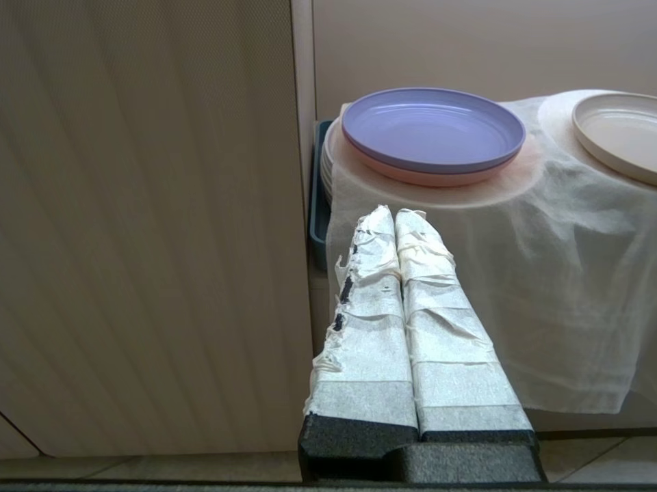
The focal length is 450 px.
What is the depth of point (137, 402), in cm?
57.5
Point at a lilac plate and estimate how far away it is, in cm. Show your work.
Pixel: (432, 128)
Endpoints: (341, 127), (525, 136)
Size in the image = √((525 − 341)² + (136 − 127)²) = 184 px
Physical size ≈ 19.9 cm
Distance = focal length × physical size ÷ size in the image = 450 × 19.9 ÷ 184 = 48.7 cm
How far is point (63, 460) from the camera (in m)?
0.69
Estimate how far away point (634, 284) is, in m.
0.46
